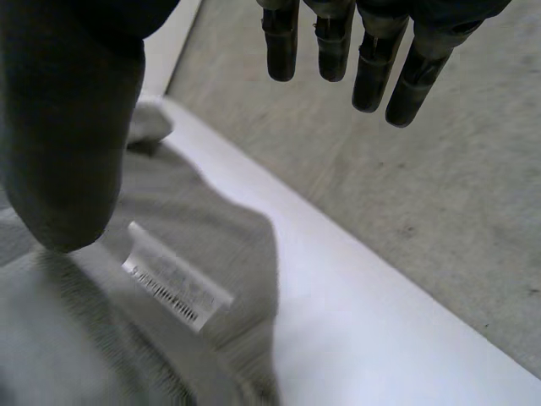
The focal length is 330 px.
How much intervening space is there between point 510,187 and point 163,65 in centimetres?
87.9

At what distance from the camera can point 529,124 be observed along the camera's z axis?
1.694ft

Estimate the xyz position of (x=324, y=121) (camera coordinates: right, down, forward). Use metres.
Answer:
(0.121, -0.169, 0.716)

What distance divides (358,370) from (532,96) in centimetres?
50.2

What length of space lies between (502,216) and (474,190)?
5.8 cm

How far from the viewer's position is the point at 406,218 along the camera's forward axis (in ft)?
2.037

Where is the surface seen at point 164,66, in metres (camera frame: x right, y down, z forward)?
(-0.295, -0.382, 0.947)

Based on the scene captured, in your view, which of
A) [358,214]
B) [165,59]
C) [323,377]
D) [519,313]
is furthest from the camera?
[165,59]

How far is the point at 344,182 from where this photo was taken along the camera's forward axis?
2.265 ft

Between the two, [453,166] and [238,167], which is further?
[238,167]

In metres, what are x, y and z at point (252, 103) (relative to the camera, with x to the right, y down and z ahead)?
(-0.038, -0.240, 0.827)

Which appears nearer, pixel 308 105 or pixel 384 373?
pixel 384 373

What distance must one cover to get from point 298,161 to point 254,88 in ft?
0.750

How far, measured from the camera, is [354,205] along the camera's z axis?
0.677m

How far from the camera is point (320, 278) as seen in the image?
17.46 inches

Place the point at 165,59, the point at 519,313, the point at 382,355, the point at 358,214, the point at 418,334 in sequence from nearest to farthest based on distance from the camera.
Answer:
1. the point at 382,355
2. the point at 418,334
3. the point at 519,313
4. the point at 358,214
5. the point at 165,59

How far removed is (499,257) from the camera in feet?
1.764

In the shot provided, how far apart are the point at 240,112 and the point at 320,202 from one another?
320 millimetres

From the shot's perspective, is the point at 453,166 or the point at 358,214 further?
the point at 358,214

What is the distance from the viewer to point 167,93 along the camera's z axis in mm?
1003

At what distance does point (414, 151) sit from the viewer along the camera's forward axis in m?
0.613

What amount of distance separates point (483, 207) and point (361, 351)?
0.364 metres

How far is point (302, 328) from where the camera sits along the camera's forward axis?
332 mm
